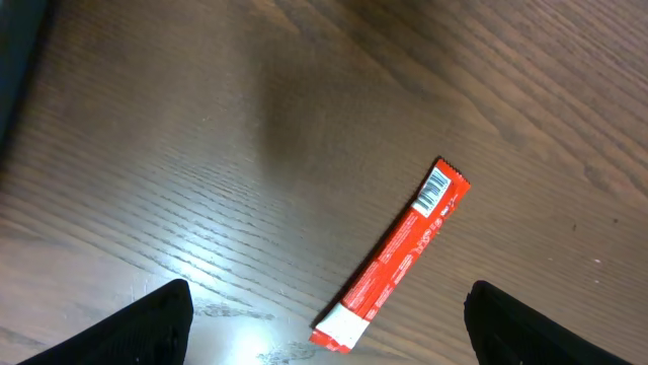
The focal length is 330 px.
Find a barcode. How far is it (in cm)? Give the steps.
Location: (435, 188)
Endpoints: (421, 212), (443, 174)
Span in pixels = √((443 − 421)² + (212 − 174)²) = 44 px
Actual span ≈ 3.1 cm
Depth = focal length × actual span ÷ span in pixels = 330 × 3.1 ÷ 44 = 23.2 cm
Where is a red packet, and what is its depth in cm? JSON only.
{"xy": [338, 331], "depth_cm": 23.1}
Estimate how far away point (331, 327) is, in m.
0.231
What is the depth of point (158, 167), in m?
0.209
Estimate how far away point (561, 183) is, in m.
0.254
